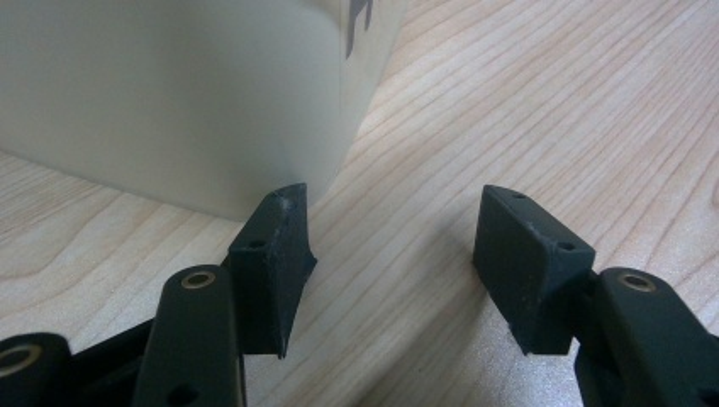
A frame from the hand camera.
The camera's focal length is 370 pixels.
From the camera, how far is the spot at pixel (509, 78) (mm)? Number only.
143
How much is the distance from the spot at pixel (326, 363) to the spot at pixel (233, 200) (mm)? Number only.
50
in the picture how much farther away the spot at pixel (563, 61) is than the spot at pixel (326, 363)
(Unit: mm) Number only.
52
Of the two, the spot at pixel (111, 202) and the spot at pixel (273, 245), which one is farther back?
spot at pixel (111, 202)
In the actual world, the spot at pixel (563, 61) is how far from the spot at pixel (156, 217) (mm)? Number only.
162
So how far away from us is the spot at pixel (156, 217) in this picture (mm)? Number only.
115
